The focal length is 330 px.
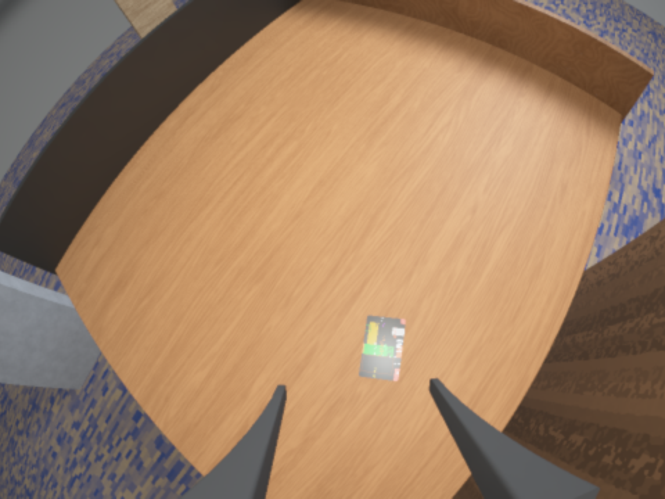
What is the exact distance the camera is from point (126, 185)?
632 mm

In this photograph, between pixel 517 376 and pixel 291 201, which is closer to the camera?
pixel 517 376

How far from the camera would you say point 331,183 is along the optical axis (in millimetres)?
535

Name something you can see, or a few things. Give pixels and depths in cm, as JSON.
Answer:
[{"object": "card", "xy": [383, 348], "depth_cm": 43.3}]

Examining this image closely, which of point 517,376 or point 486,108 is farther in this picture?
point 486,108

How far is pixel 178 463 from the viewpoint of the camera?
1.257 m

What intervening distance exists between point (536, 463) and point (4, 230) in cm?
83.4

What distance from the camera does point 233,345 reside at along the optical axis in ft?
1.542

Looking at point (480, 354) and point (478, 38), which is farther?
point (478, 38)

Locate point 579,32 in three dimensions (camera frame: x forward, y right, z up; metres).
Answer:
(0.418, 0.483, 0.423)

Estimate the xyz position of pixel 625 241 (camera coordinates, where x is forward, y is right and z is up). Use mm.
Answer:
(1234, 1509, 39)

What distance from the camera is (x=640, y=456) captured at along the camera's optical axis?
11.83 inches

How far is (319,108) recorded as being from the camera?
0.598 m

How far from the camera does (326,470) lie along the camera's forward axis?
38.6 centimetres

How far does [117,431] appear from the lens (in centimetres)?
135.2

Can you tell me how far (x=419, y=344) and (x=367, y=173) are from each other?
279mm

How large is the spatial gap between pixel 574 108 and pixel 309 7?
2.367 ft

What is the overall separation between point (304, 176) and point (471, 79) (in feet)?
1.301
